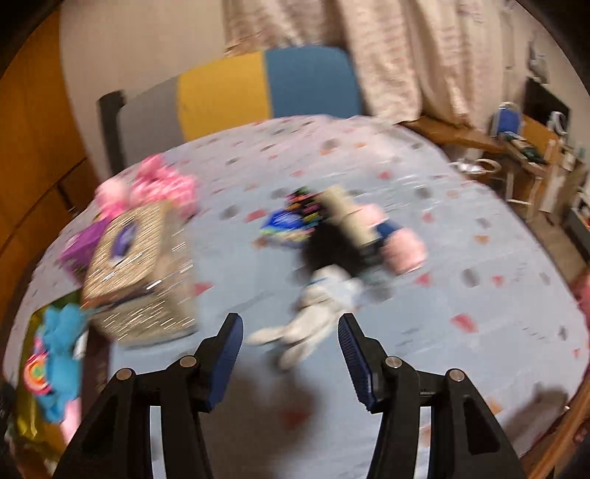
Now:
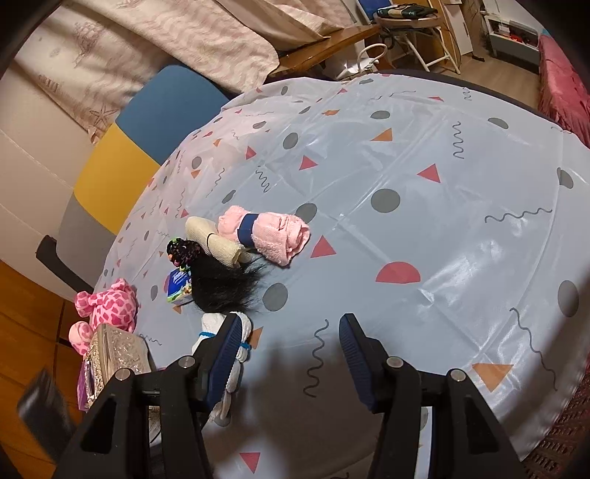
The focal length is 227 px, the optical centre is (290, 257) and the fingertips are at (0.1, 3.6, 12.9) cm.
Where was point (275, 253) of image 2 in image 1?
[398, 261]
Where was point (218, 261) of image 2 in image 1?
[345, 236]
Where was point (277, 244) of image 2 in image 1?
[405, 258]
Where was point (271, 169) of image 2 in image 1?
[400, 200]
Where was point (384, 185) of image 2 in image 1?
[472, 268]
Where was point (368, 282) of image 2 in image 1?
[443, 320]
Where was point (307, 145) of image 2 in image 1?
[432, 205]
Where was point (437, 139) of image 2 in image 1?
[509, 263]
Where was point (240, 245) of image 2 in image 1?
[376, 238]
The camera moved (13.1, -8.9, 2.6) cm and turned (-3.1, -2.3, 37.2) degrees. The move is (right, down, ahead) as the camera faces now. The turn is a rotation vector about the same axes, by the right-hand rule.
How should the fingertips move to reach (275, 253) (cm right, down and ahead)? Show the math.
In image 1: (398, 261)
Lens distortion: too large to triangulate
Depth by eye ≈ 22.2 cm
Right of the camera = (x - centre x) · depth / focal length = (275 - 290) · 22.2 / 227 = -1.5 cm
Down from the camera = (y - centre y) · depth / focal length = (253 - 257) · 22.2 / 227 = -0.4 cm
From the fingertips = (right, down, depth) - fingertips = (-1.5, -0.4, 22.2) - (0.1, 3.6, 12.9) = (-1.6, -4.0, 9.3) cm
Between the fingers? no
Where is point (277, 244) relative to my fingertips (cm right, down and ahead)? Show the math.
In image 1: (405, 258)
Lens distortion: too large to triangulate
Depth by eye ≈ 21.6 cm
Right of the camera = (x - centre x) · depth / focal length = (277 - 290) · 21.6 / 227 = -1.2 cm
Down from the camera = (y - centre y) · depth / focal length = (244 - 257) · 21.6 / 227 = -1.2 cm
From the fingertips = (right, down, depth) - fingertips = (-1.2, -1.2, 21.6) - (0.1, 3.6, 12.9) = (-1.3, -4.8, 8.7) cm
Between the fingers? no
